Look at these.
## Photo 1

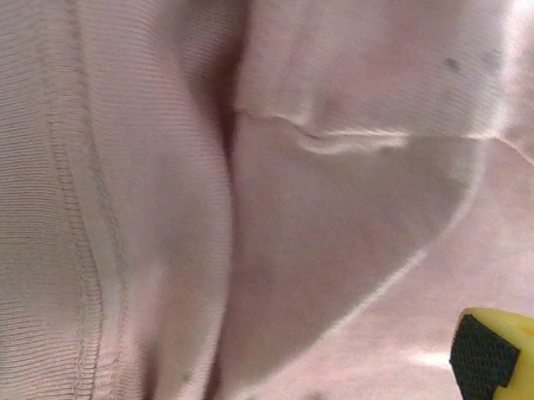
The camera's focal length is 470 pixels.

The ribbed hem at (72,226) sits 3.6 cm from the gripper's fingertips.
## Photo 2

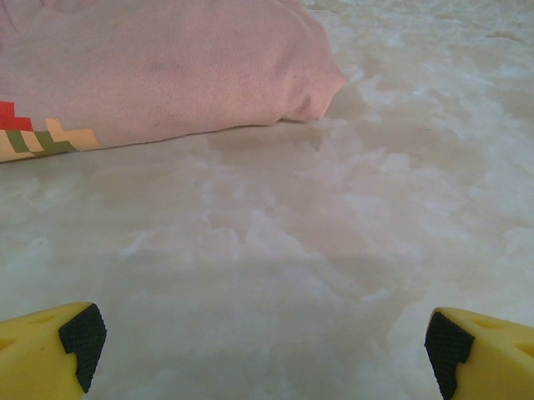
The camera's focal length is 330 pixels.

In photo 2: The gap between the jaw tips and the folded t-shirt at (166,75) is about 13.5 cm.
